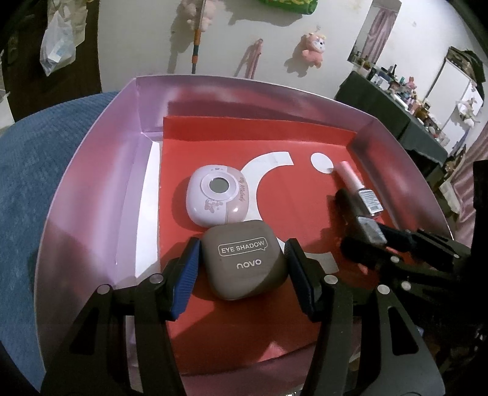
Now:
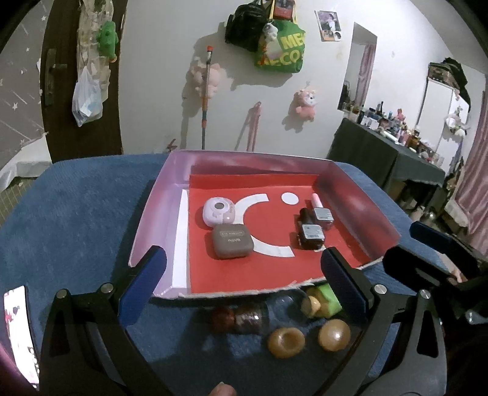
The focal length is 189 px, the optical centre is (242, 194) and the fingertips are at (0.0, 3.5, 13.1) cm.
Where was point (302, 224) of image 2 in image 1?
[356, 217]
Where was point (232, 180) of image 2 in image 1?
[233, 127]
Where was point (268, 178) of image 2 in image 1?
[288, 128]
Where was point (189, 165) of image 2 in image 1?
[164, 101]
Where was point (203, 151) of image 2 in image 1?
[186, 77]
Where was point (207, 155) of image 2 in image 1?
[193, 84]
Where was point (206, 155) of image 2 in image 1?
[191, 84]
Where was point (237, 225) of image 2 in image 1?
[251, 223]
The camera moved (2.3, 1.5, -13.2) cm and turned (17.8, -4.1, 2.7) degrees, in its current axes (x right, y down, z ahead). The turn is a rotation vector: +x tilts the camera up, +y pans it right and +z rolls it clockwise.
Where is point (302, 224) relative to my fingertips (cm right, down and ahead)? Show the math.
Same point in image 1: (356, 217)
Lens distortion: large, but it mostly cancels out here
Without the rotation = (356, 217) rotated by (-17.8, 4.1, -2.7) degrees = (390, 277)
Disparity in x = 390 − 302 = 88 px
Pixels from centre = 390 − 242 = 148 px
Depth = (focal length × move right − pixels from centre × move ahead) / disparity = (189 × 2.3 − 148 × (-13.2)) / 88 = (434.7 − (-1953.6)) / 88 = 2388.3 / 88 = 27.1 cm
Right of the camera ≈ 9.0 cm
Down from the camera ≈ 4.5 cm
Offset = (right, down, depth) − fingertips = (9.0, 4.5, 27.1) − (0.0, 3.5, 13.1) = (9.0, 1.0, 14.0) cm
Between the fingers? no
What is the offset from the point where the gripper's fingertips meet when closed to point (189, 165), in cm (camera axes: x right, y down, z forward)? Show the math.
Same point in image 1: (164, 101)
Lens distortion: too large to triangulate
Estimated depth ≈ 31.6 cm
Right of the camera ≈ -9.2 cm
Down from the camera ≈ -5.0 cm
Offset = (right, down, depth) − fingertips = (-9.2, -5.0, 31.6) − (0.0, 3.5, 13.1) = (-9.2, -8.5, 18.5) cm
Between the fingers? no
